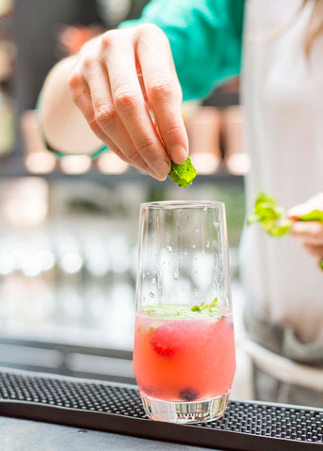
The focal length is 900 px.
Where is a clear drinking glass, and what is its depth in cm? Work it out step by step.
Pixel: (183, 312)
Opposite edges: (181, 201), (185, 421)
Span in pixels = sqrt((185 - 181)^2 + (421 - 201)^2) = 220 px
Real span ≈ 15.3 cm
Distance = focal length * real span / span in pixels = 900 * 15.3 / 220 = 62.6 cm
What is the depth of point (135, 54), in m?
0.666
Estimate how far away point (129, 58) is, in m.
0.642
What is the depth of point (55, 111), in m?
0.805
